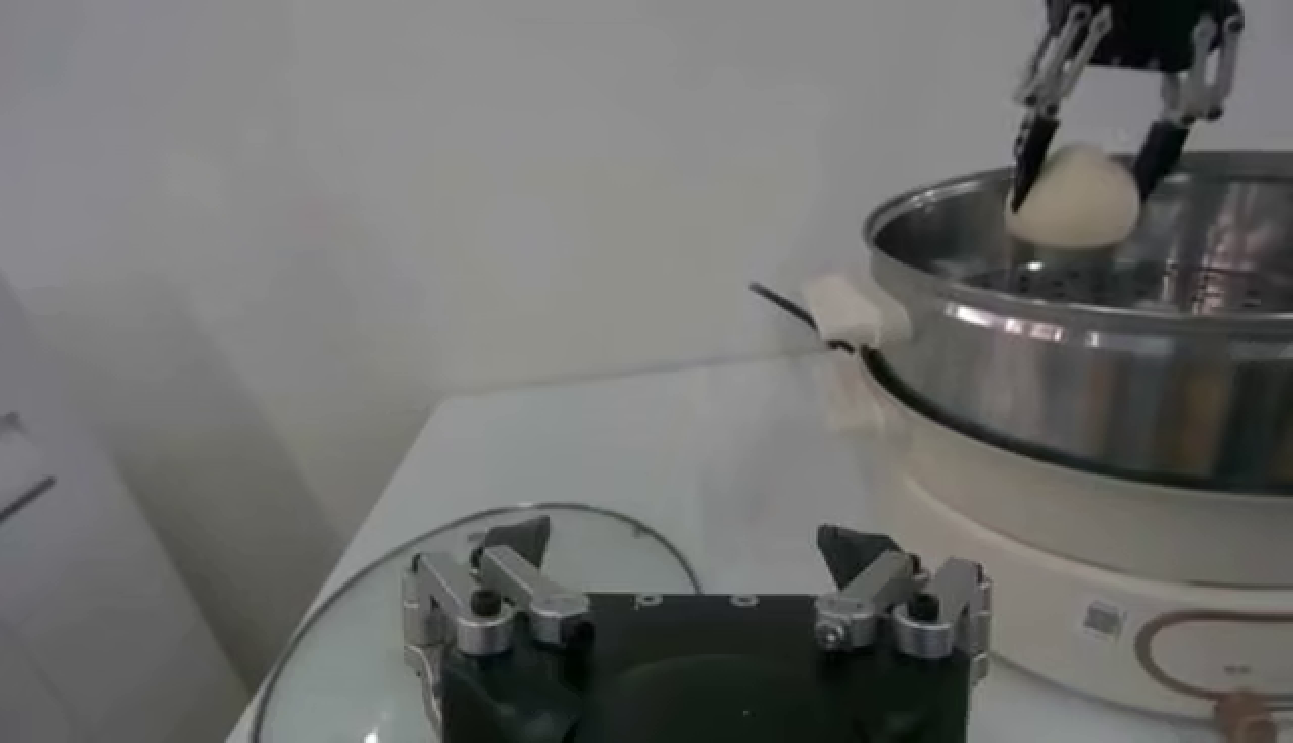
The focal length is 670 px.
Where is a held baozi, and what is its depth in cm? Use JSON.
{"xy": [1075, 196], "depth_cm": 38.4}
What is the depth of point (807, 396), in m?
0.657
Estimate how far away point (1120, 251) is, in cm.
44.6
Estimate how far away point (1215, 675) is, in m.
0.284
